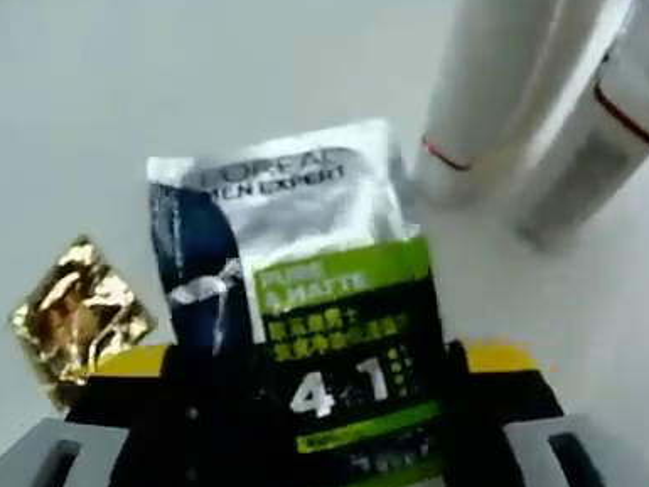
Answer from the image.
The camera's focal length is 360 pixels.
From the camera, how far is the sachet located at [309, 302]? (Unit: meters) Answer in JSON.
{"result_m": 0.133}
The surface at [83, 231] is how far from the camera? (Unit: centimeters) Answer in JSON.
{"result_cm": 14.7}
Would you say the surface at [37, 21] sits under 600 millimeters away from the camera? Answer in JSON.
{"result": true}
